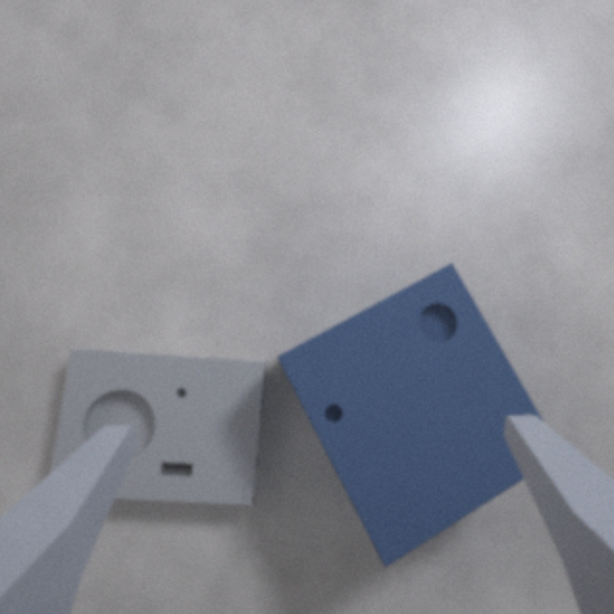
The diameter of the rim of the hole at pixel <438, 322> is 0.6 inches.
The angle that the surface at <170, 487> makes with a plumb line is 90 deg.
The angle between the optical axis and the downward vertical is 7 deg.
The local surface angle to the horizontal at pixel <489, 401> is 0 deg.
